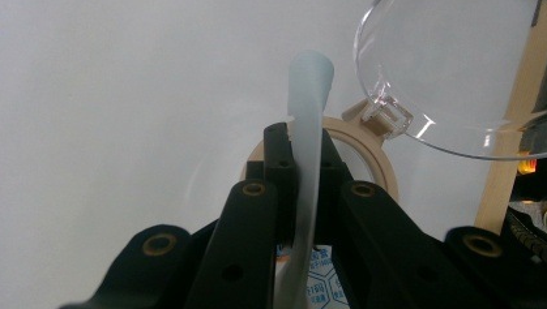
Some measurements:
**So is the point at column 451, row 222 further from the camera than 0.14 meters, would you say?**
yes

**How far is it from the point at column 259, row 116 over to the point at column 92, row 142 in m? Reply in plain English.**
distance from the point at column 259, row 116 to the point at column 92, row 142 is roughly 0.129 meters

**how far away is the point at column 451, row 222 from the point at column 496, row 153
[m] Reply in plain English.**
From the point at column 496, row 153 to the point at column 451, row 222 it is 0.167 meters.

